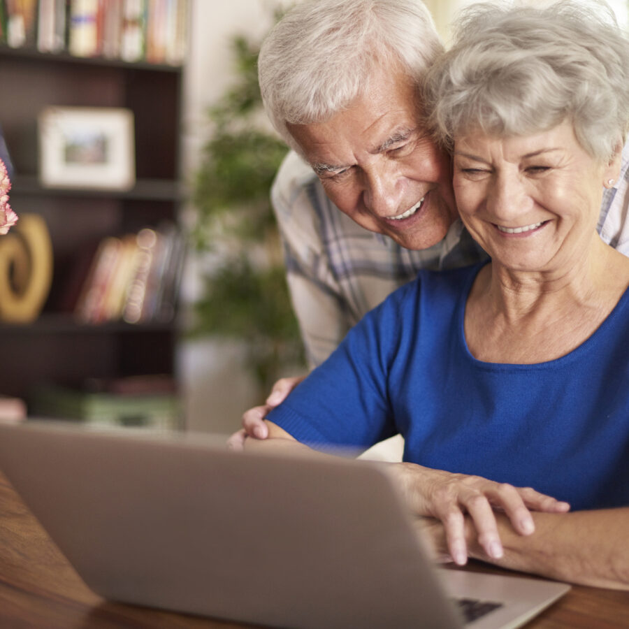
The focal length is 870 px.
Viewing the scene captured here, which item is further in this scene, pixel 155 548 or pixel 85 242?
pixel 85 242

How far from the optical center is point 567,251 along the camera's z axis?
3.89 ft

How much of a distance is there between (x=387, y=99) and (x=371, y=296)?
55 centimetres

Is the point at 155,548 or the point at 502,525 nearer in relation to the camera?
the point at 155,548

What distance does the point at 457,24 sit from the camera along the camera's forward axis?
49.7 inches

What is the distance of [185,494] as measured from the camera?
673mm

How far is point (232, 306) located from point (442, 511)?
3.04 m

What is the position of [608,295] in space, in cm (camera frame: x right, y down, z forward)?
(41, -3, 121)

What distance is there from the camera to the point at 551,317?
1240mm

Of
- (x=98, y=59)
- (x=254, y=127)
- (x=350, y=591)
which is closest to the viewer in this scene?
(x=350, y=591)

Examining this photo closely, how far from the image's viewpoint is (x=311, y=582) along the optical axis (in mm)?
686

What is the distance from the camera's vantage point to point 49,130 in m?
3.39

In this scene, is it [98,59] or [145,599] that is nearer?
[145,599]

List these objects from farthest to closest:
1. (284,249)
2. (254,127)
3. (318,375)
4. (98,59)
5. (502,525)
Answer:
(254,127) → (98,59) → (284,249) → (318,375) → (502,525)

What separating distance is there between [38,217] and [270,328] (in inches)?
43.8

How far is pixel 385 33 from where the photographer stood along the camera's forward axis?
133 centimetres

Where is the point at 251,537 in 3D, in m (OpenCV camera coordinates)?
(-0.05, 0.17, 0.68)

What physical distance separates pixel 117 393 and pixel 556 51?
2.68 m

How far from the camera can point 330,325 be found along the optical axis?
1.93m

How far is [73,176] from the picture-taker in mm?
3441

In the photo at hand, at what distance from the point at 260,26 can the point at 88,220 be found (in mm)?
1302

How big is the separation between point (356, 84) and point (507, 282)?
372 mm

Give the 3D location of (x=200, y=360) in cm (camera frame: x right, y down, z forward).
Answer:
(-56, 23, 427)
